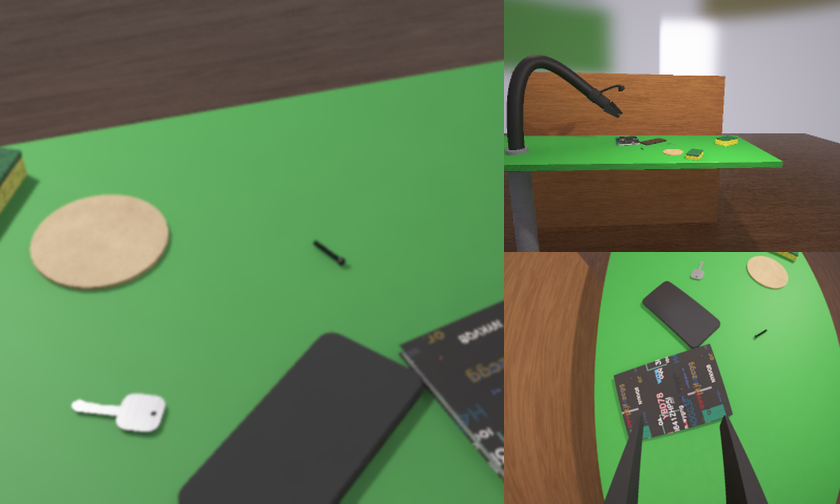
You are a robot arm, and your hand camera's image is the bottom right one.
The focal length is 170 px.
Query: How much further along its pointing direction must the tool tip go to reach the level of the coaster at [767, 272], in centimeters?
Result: Approx. 29.8cm
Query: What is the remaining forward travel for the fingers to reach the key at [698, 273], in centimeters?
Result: Approx. 30.9cm
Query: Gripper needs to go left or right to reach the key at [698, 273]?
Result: Right
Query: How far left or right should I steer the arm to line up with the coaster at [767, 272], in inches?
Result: Right 7.8in
